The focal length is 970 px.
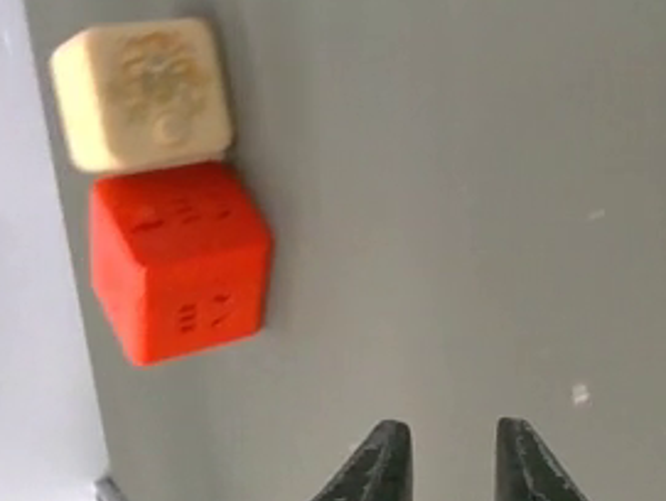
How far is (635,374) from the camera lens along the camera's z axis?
23.3 cm

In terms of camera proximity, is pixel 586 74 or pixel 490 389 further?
pixel 490 389

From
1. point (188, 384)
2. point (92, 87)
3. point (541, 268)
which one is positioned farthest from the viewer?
point (188, 384)

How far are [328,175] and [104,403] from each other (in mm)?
495

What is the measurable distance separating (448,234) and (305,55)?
0.328 feet

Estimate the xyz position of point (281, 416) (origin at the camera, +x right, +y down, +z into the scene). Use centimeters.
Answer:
(-2.3, 7.8, 45.7)

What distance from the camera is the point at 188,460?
0.616m

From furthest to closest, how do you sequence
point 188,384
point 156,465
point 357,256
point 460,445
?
point 156,465, point 188,384, point 357,256, point 460,445

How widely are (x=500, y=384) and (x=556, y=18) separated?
11.2 cm

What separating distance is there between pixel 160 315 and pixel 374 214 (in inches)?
4.75

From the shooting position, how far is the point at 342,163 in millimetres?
350

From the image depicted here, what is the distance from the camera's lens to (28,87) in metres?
0.801

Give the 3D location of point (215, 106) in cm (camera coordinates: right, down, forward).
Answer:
(-4.8, -6.0, 42.2)

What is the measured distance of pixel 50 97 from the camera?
725 millimetres

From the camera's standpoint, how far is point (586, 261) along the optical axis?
0.241 m

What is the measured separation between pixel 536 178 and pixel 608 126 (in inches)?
1.25

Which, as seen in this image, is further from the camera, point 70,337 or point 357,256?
point 70,337

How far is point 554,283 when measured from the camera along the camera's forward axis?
0.836ft

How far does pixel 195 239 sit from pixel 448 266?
0.142 meters

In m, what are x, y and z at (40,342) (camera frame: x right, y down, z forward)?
(-0.245, 0.079, 0.856)

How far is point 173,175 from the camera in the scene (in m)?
0.434

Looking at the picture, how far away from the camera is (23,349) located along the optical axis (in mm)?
851

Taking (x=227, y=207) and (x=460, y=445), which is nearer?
(x=460, y=445)
